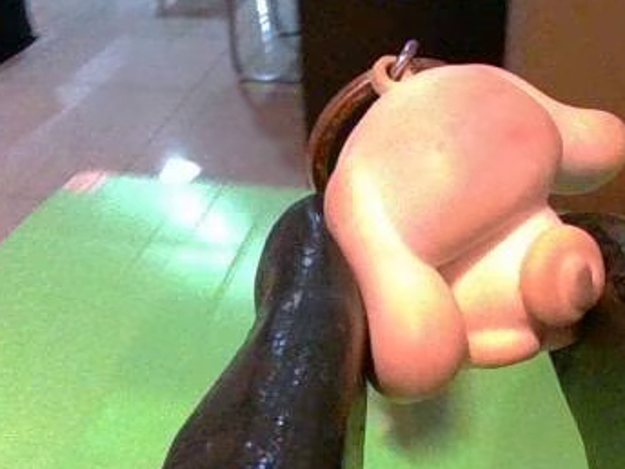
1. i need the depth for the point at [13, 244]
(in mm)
Close to 467 millimeters.
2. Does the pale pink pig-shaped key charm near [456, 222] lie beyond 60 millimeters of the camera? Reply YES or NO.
YES
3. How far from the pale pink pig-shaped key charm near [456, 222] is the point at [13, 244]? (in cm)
Close to 43.3 centimeters.
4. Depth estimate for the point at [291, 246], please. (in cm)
8.5 centimeters.
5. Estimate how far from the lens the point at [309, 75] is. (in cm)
Around 91.4 centimeters.
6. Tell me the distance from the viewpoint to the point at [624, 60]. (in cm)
Close to 43.0 centimeters.
